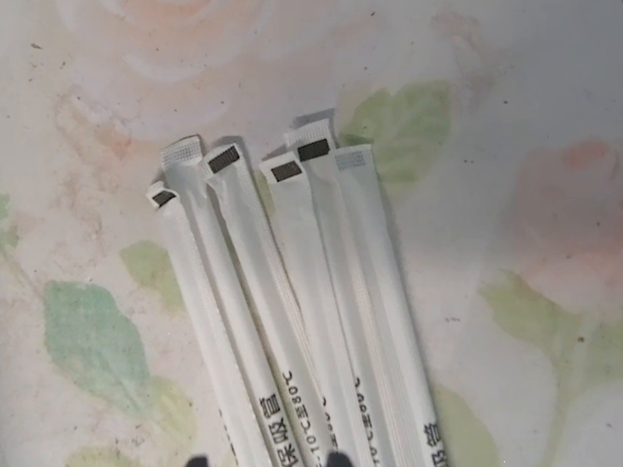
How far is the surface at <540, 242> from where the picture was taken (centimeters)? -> 18.4 cm
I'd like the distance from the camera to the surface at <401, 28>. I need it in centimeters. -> 18.2 cm
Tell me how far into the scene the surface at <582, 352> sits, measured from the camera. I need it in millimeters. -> 185 mm
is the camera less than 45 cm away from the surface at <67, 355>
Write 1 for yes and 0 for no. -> 1
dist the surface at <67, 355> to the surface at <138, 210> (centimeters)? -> 5.4 cm
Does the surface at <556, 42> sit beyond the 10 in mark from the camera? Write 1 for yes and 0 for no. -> 0
